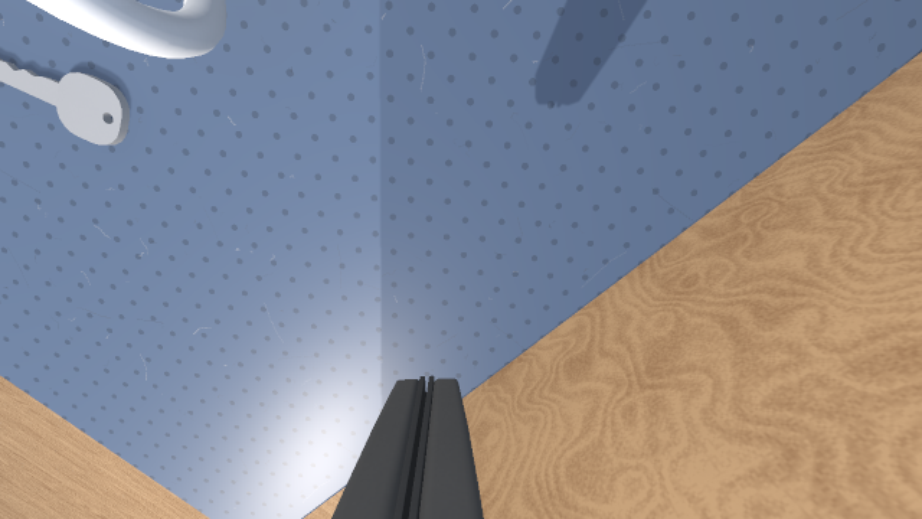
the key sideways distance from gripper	14 cm left
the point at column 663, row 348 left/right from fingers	15 cm right
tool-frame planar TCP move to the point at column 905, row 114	33 cm right; 9 cm up
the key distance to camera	13 cm
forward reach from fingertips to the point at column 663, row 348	15 cm
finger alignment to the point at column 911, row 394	19 cm right; 3 cm down
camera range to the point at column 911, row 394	15 cm
